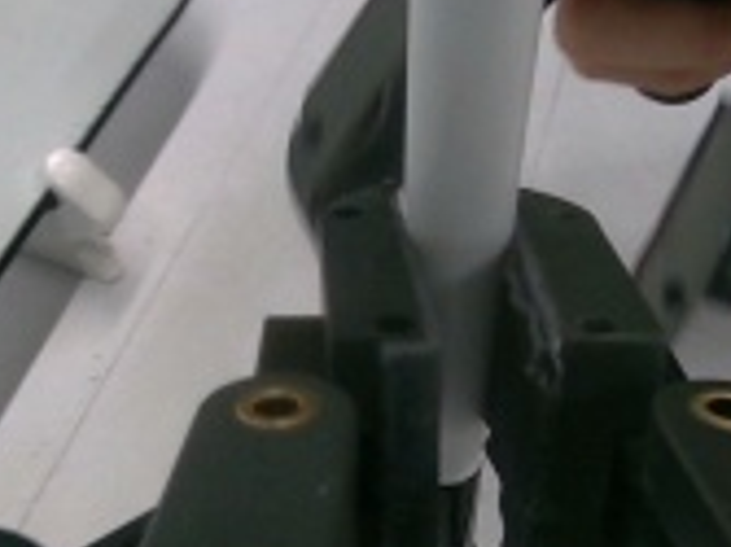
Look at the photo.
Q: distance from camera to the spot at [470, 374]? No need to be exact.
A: Approximately 11 centimetres.
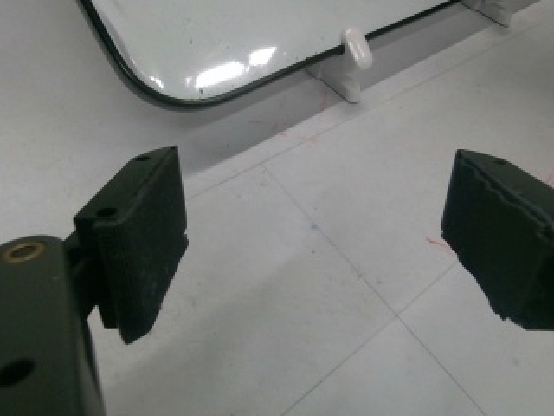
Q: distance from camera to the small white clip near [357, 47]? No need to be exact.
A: Approximately 19 centimetres.
